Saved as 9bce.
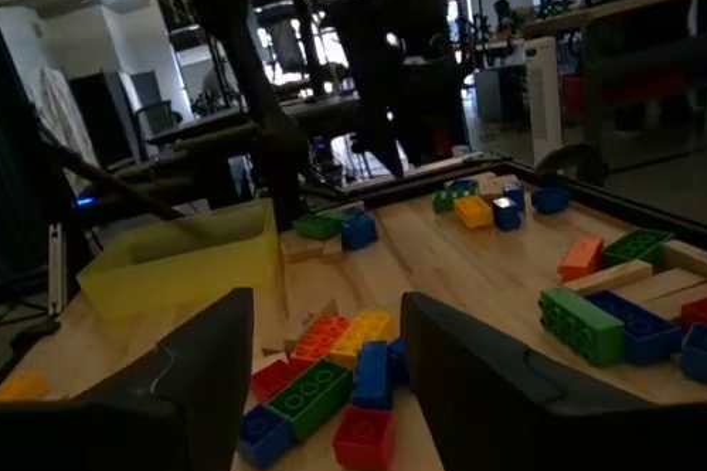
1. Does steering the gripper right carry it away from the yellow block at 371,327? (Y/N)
N
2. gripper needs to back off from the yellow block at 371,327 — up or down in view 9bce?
up
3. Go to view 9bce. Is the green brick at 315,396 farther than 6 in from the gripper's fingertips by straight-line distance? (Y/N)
Y
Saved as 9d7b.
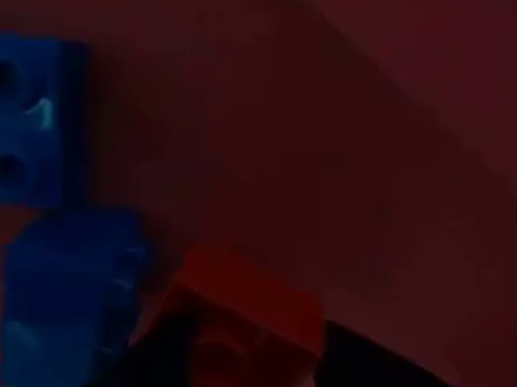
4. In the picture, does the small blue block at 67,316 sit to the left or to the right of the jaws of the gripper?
left
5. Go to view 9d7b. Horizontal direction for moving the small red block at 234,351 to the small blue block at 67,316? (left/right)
left
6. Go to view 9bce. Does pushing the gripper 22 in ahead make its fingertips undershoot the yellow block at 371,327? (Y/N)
N
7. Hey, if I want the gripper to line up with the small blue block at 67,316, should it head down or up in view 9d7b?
up
